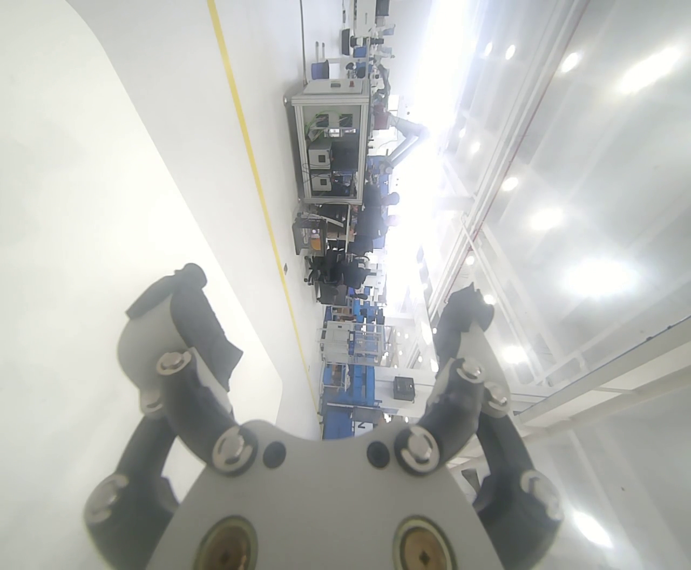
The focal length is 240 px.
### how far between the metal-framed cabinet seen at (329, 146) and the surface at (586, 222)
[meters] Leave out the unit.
3.800

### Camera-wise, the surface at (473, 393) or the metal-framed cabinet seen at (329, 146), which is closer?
surface at (473, 393)

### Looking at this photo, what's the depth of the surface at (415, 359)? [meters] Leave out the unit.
6.496

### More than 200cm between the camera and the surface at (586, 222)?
yes

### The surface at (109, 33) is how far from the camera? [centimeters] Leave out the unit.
86.5

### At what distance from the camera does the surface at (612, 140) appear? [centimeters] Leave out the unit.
316.4

